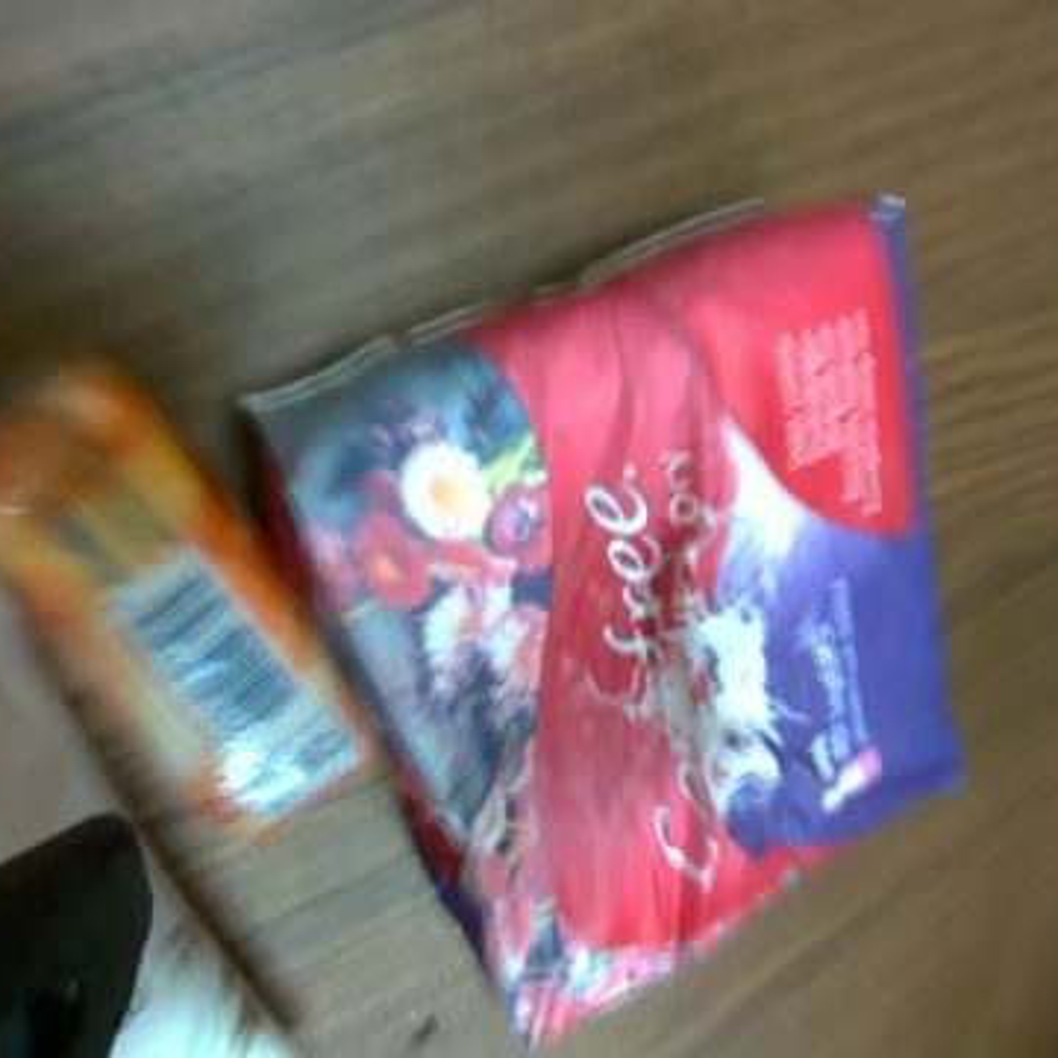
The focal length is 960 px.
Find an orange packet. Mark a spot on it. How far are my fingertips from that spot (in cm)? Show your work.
Where the fingertips would meet: pixel (618, 869), depth ≈ 9.5 cm
Orange packet: pixel (110, 530), depth ≈ 12.2 cm
Ahead = object depth - fingertip depth = 12.2 - 9.5 = 2.7 cm
Right of the fingertips ≈ -6.5 cm
Down from the fingertips ≈ -3.4 cm
Straight-line distance = √(ahead² + right² + down²) = √(2.7² + (-6.5)² + (-3.4)²) = 7.8 cm
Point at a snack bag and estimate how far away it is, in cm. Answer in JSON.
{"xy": [601, 489], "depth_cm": 14.9}
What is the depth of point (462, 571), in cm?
14.1
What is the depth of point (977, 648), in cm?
28.0
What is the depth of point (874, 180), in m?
0.221
